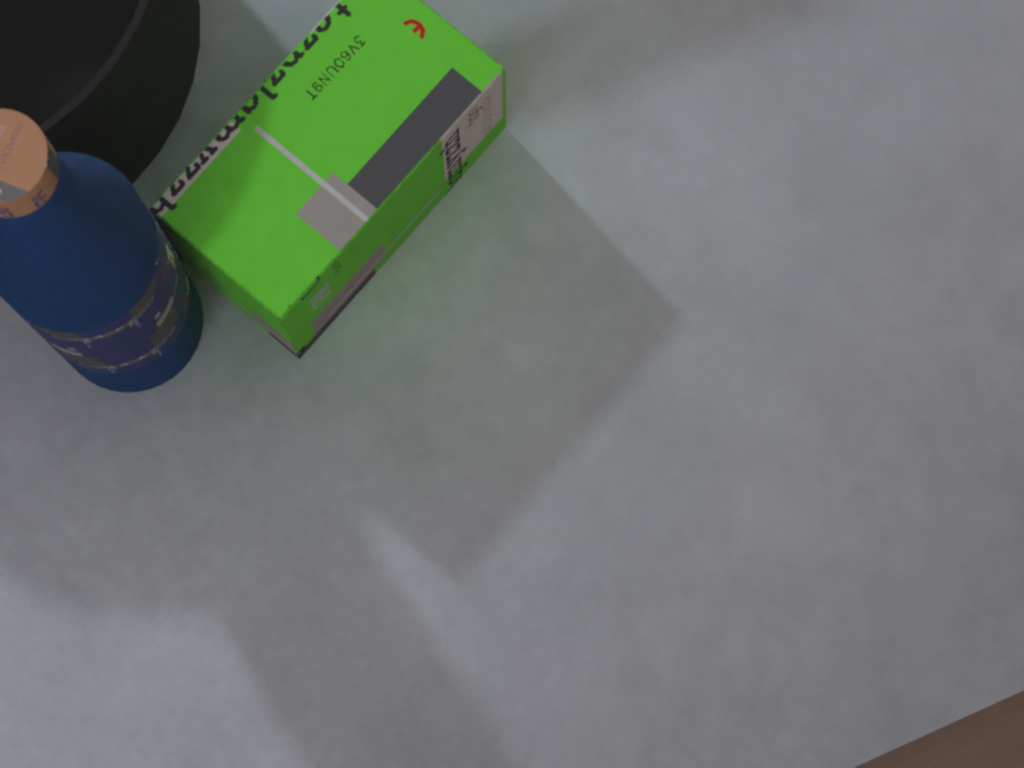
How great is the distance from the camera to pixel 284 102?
819mm

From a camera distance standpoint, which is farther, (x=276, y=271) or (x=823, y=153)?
(x=823, y=153)

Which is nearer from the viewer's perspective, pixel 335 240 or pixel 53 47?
pixel 335 240

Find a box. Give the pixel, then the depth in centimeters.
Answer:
[334,163], 81.4 centimeters

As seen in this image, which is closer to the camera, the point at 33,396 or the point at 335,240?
the point at 335,240

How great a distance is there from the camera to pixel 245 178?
2.667 ft

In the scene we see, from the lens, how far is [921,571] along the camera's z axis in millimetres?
859

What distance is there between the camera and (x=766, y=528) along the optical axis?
0.86 m

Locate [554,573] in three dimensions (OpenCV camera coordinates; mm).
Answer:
(17, 76, 859)

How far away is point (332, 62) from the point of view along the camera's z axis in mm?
822

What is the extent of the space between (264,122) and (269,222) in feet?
0.13

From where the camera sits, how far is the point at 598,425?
871 millimetres

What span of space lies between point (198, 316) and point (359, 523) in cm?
10.6

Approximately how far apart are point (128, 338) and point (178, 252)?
8.7cm

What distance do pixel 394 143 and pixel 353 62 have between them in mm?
36

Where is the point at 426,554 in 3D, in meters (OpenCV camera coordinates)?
(-0.034, 0.069, 0.860)

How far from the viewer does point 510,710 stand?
0.85m

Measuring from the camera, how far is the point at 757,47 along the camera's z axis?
90.1 centimetres
